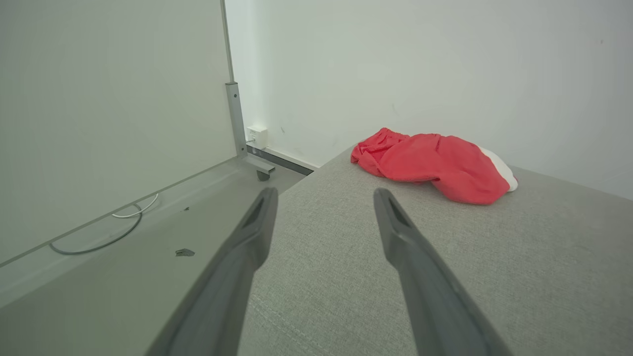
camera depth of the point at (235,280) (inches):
3
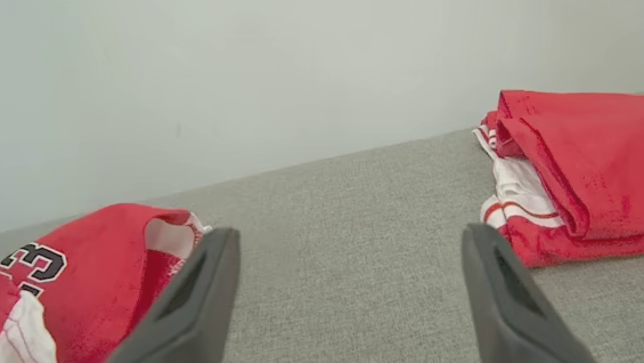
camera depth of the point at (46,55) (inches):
24
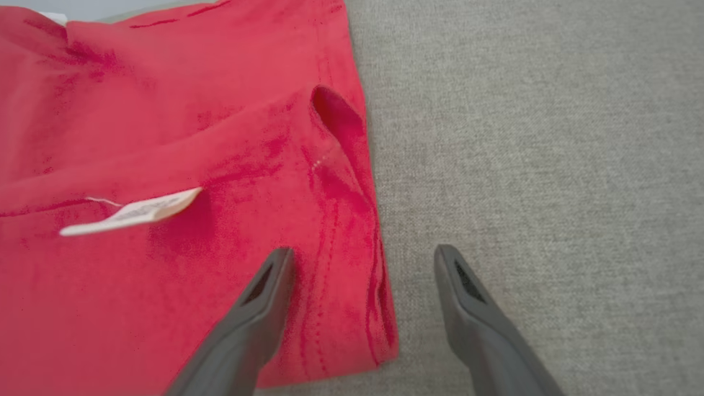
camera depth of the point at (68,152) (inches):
7
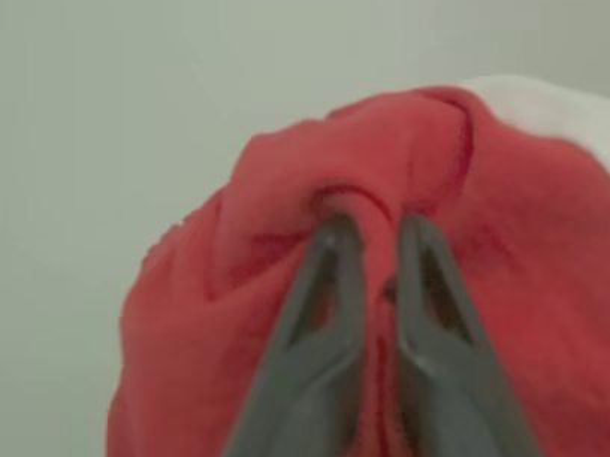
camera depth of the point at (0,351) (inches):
16
